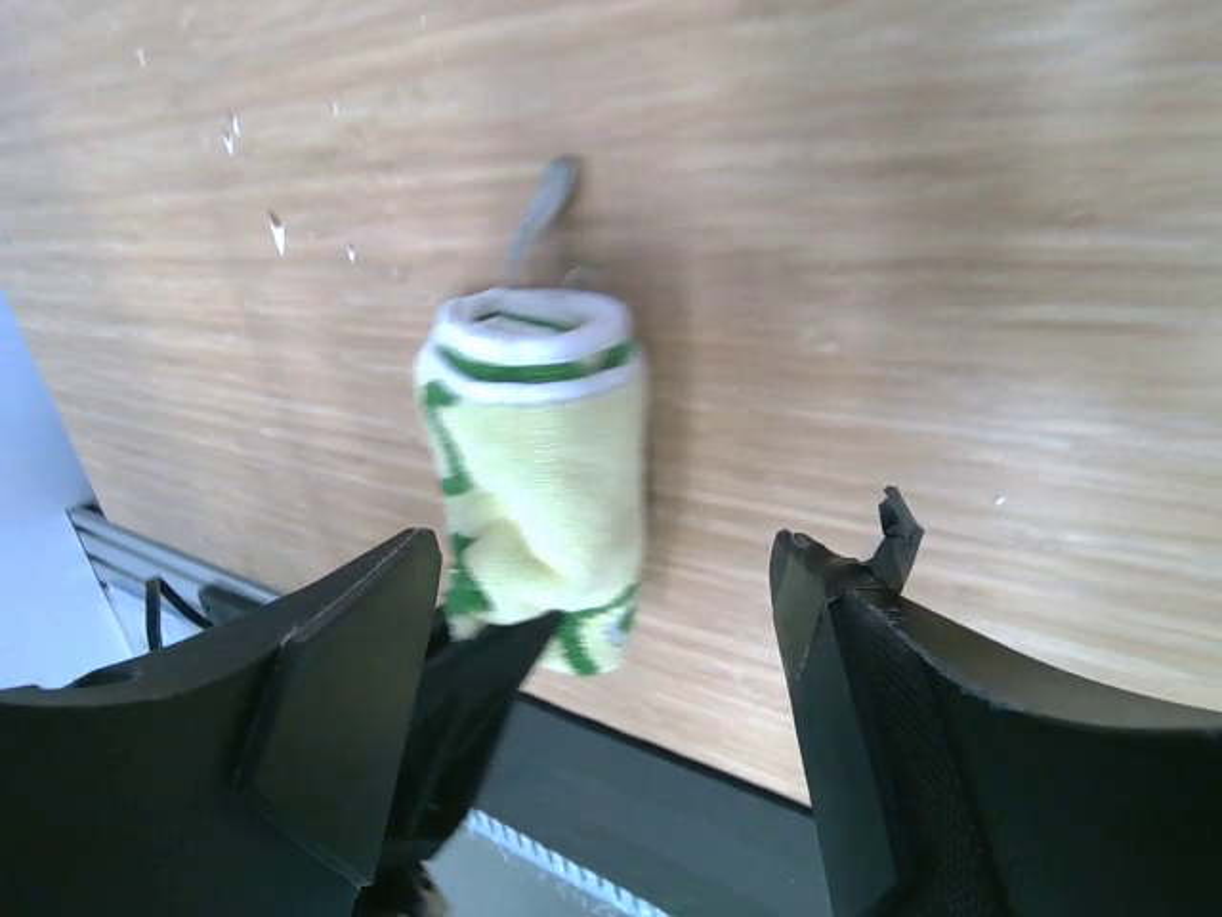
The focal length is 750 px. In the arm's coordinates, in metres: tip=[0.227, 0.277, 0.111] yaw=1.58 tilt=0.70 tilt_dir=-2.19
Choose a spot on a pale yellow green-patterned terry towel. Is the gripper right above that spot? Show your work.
Pale yellow green-patterned terry towel: at (527, 373)
Where the gripper would land: (792, 393)
Offset right in the image: about -0.046 m
Offset up in the image: about 0.016 m
Image right, in the arm's axes = (cos(yaw), sin(yaw)) = (cos(1.58), sin(1.58)) = (-0.009, 1.000)
Image up, in the arm's axes = (-sin(yaw), cos(yaw)) = (-1.000, -0.009)
Move = offset right * image right + offset up * image up = -0.046 * (-0.009, 1.000) + 0.016 * (-1.000, -0.009) = (-0.016, -0.046) m
Goal = tip + move = (0.227, 0.277) + (-0.016, -0.046) = (0.211, 0.231) m
Distance to move = sqrt((-0.016)^2 + (-0.046)^2) = 0.049 m
Lined up (within 0.02 m)? 0.049 >= 0.02, so no
